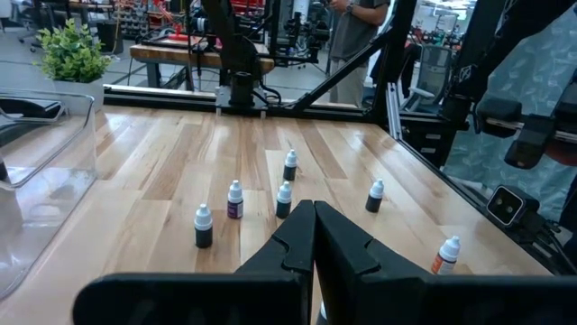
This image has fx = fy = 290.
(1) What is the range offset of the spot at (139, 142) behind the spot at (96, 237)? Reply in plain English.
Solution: By about 214 millimetres.
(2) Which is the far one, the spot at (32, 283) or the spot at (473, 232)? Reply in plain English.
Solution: I'd go with the spot at (473, 232).
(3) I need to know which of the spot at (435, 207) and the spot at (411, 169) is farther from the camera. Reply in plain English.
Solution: The spot at (411, 169) is farther.
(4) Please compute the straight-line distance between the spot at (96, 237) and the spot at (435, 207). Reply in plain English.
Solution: Somewhere around 449 millimetres.
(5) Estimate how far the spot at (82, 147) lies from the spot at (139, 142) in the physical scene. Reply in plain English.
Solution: Straight line: 172 millimetres.
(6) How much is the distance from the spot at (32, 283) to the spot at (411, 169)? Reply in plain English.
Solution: About 553 millimetres apart.
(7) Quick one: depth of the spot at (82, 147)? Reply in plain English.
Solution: The spot at (82, 147) sits about 349 millimetres away.
